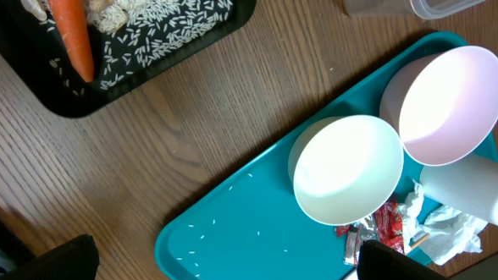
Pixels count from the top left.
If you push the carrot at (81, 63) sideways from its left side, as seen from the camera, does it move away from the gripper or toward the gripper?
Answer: toward the gripper
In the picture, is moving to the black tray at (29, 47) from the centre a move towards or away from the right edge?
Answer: away from
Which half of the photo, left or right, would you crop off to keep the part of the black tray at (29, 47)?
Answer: right
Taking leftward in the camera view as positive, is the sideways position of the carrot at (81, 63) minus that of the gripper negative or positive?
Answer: positive
